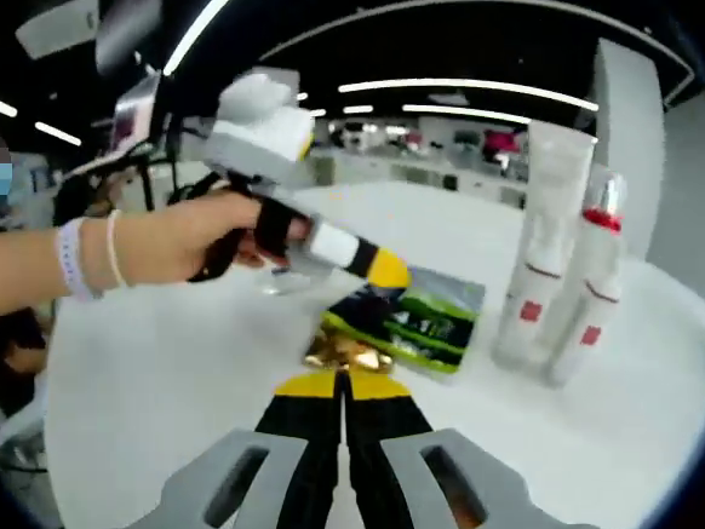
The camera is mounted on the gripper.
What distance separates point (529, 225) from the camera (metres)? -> About 0.177 metres from the camera.
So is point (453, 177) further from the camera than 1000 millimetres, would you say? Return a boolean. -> true
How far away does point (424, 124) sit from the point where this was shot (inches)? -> 152.0 inches or so.
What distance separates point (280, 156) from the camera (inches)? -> 5.5 inches.
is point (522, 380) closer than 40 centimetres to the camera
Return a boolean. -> true
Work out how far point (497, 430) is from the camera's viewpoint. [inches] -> I'd say 4.7 inches.
